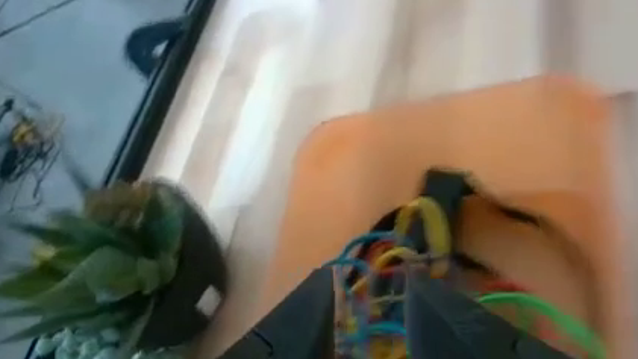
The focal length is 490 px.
**Which side of the image is free of the orange bin @ 519,132, left or right?
(1) right
(2) left**
(2)

**If a crop mistakenly cut the part of the orange bin @ 519,132 out of the photo, which half was kept, right or left?
(1) right
(2) left**
(2)

**Sweeping your eyes across from the left edge, would the small spiky green plant @ 106,255 be seen after or before the midpoint?
(1) before
(2) after**
(1)

